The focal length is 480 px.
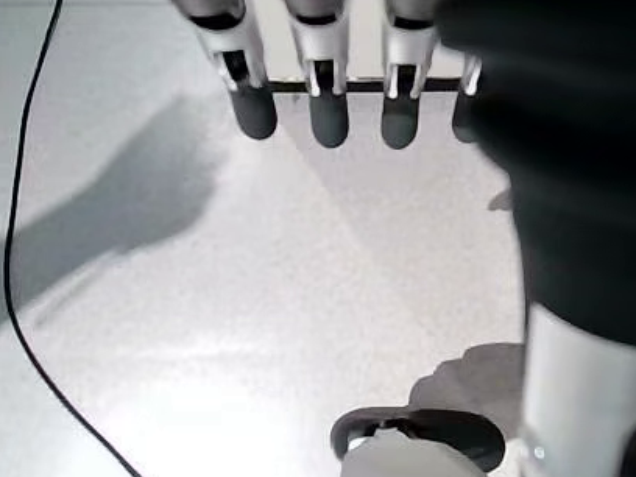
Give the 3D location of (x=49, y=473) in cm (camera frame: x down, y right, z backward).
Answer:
(24.3, -27.5, -50.0)

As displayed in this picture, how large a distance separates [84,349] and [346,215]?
335 millimetres

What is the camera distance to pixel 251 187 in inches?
24.34

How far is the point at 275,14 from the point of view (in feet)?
1.811

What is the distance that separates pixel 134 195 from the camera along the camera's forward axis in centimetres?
62.8

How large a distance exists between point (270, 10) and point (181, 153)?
0.669 feet

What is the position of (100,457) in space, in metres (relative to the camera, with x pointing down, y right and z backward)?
(0.230, -0.226, -0.503)

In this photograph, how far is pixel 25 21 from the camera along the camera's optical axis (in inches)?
29.21

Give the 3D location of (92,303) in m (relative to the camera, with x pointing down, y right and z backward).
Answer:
(0.077, -0.256, -0.577)

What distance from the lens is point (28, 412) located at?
53.1 cm

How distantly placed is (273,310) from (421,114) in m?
0.319

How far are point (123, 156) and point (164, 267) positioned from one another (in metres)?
0.160

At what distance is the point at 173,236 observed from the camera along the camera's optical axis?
0.602 m

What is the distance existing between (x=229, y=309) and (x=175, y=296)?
66 millimetres

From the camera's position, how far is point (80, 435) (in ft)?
1.690

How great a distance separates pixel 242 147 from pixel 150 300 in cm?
22.2

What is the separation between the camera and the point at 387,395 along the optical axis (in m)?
0.498

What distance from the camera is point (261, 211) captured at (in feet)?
1.984
